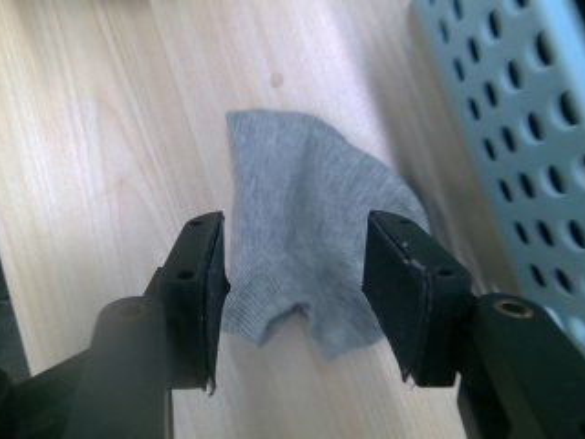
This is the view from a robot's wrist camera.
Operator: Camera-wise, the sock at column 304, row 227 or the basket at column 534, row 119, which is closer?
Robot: the basket
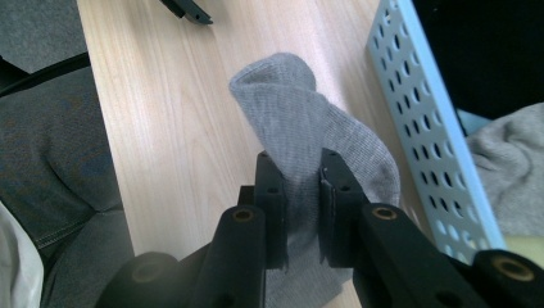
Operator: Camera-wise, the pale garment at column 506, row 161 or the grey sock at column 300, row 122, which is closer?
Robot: the grey sock
